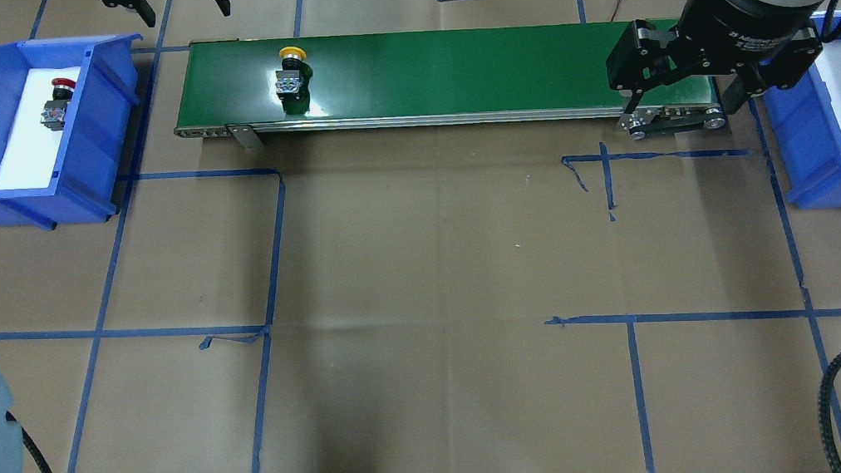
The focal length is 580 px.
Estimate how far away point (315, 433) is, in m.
0.740
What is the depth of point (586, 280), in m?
0.799
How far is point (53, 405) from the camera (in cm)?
76.9
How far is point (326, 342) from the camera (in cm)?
78.6
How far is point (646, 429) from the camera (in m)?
0.720
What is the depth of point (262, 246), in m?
0.846
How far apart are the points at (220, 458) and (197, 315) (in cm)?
18.7
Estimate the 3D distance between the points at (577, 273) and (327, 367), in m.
0.364
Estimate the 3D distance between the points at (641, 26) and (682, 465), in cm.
55.1
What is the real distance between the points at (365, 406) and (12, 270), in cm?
56.6
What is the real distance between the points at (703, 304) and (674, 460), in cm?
20.1
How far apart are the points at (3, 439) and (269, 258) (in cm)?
59.2
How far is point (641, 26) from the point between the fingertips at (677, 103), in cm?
12.1
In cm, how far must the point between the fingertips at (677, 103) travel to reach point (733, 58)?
12.7
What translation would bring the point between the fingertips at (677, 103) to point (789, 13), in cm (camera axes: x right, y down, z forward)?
0.5, -3.9, -15.8
